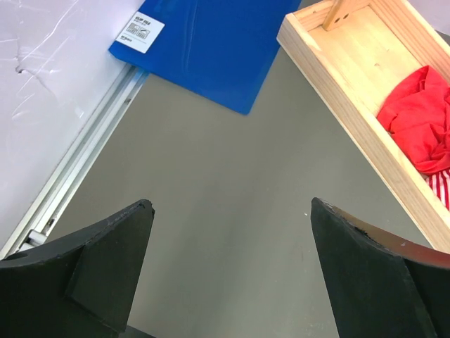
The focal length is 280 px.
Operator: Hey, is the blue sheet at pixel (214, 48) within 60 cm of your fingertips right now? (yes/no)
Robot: yes
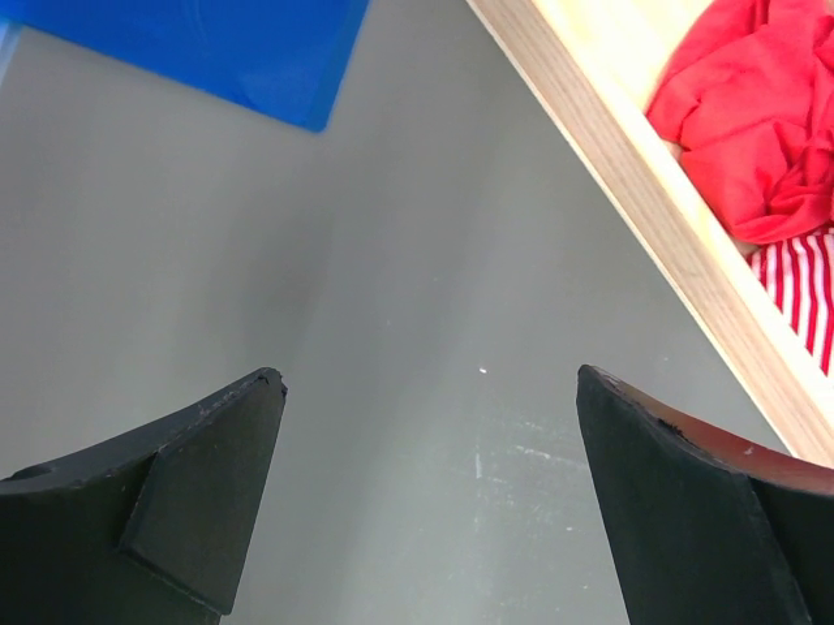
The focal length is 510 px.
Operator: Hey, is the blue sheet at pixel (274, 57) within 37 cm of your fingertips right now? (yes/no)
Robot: yes
